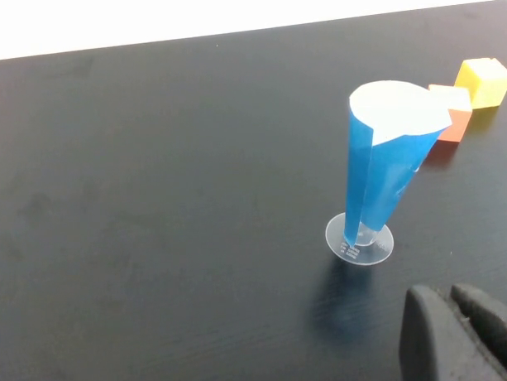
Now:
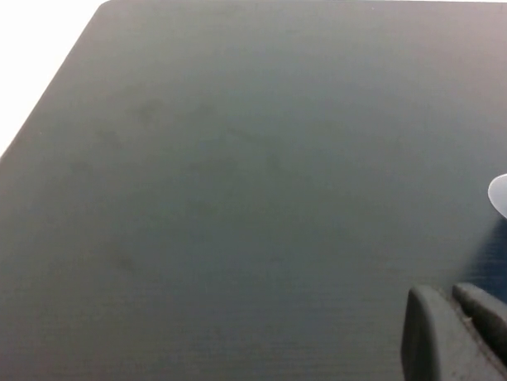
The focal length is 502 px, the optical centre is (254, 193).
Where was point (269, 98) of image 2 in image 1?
[144, 172]
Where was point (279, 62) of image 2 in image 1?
[144, 126]
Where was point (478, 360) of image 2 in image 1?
on the gripper
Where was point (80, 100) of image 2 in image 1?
out of view
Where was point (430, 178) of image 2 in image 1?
[283, 231]
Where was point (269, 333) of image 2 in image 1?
out of view
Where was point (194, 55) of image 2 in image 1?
[64, 130]
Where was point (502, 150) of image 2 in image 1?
[333, 191]
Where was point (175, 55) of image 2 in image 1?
[45, 133]
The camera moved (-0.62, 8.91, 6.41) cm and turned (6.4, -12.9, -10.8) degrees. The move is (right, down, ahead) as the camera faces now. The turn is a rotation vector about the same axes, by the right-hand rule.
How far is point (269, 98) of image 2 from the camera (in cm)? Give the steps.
Same point in image 1: (144, 172)
Lens distortion: small
Corrected for the turn = (144, 172) rotated by (-6.4, 12.9, 10.8) degrees = (259, 219)
Disparity in y = 219 - 98 = 121 px
Pixels from centre = 219 - 193 = 26 px
Depth = (focal length * move down - pixels from centre * move ahead) / disparity = (502 * 8.91 - 26 * 6.41) / 121 = (4472.82 - 166.66) / 121 = 4306.16 / 121 = 35.6 cm
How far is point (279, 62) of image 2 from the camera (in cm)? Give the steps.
Same point in image 1: (144, 126)
Lens distortion: small
Corrected for the turn = (144, 126) rotated by (-6.4, 12.9, 10.8) degrees = (267, 175)
Disparity in y = 175 - 62 = 113 px
Pixels from centre = 175 - 193 = -18 px
Depth = (focal length * move down - pixels from centre * move ahead) / disparity = (502 * 8.91 - (-18) * 6.41) / 113 = (4472.82 - (-115.38)) / 113 = 4588.2 / 113 = 40.6 cm
